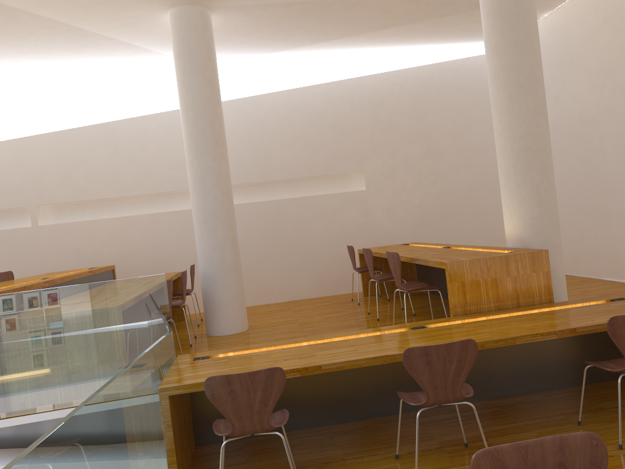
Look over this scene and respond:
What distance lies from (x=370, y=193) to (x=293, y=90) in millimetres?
1758

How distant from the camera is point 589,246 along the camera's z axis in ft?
20.6

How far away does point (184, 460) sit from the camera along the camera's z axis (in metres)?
3.04

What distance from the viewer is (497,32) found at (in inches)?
172

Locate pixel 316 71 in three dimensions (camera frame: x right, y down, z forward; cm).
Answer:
(5, -225, 748)

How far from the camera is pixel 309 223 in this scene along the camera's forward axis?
7.35 m

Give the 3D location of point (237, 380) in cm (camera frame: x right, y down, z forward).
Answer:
(-35, 69, 256)

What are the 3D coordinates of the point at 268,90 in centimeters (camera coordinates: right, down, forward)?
(-61, -197, 741)

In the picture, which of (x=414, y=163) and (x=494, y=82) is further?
(x=414, y=163)

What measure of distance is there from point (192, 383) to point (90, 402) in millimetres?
762

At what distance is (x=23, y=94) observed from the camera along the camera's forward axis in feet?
23.1

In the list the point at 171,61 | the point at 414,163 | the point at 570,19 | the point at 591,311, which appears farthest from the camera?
the point at 414,163

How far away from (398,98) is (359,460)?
5514 millimetres

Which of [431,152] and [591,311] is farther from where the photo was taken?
[431,152]

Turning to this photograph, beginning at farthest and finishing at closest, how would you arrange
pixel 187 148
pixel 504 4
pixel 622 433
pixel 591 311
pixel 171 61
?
pixel 171 61
pixel 187 148
pixel 504 4
pixel 591 311
pixel 622 433

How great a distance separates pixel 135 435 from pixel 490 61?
381 cm

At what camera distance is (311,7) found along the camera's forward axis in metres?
5.64

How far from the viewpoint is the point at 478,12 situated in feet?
20.4

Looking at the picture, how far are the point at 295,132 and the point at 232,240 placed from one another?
2.45 metres

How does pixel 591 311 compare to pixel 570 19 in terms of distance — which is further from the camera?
pixel 570 19

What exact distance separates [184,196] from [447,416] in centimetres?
495

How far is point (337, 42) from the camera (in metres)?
6.76

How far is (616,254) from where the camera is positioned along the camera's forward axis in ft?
19.1
